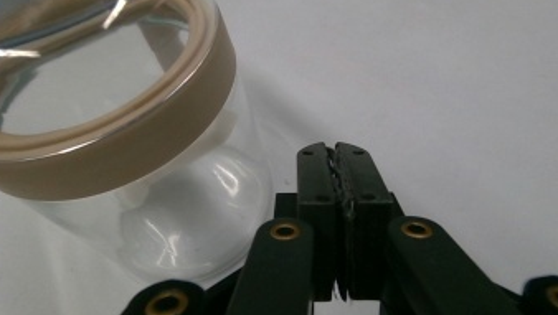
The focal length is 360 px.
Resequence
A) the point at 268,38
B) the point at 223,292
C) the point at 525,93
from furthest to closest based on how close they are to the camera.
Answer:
the point at 268,38 > the point at 525,93 > the point at 223,292

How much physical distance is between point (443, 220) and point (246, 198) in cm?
8.9

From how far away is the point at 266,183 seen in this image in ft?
0.579

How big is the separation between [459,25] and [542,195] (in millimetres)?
126

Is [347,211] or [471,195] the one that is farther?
[471,195]

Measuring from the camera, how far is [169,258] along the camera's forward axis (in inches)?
6.38

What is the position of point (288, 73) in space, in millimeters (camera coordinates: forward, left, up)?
(220, -6, 52)

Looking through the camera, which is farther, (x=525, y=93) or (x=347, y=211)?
(x=525, y=93)

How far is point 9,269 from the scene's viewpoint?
17.2 centimetres

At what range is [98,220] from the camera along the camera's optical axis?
177 millimetres

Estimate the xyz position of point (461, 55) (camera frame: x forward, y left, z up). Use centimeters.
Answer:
(20.8, -11.0, 6.2)

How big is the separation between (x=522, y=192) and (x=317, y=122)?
0.336 feet

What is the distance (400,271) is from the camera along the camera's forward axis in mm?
61

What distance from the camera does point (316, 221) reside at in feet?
0.249

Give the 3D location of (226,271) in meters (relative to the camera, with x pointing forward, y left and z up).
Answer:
(0.153, 0.021, -0.048)

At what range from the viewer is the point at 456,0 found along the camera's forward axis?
9.41 inches

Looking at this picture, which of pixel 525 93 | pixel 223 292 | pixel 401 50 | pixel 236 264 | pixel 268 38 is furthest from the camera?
pixel 268 38

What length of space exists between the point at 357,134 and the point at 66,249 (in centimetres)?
15.1

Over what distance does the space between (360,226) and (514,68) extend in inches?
7.19

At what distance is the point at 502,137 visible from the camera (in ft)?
0.562

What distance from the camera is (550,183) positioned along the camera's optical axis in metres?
0.154

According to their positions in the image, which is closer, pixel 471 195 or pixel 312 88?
pixel 471 195

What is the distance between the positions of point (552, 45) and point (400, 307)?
0.716 feet
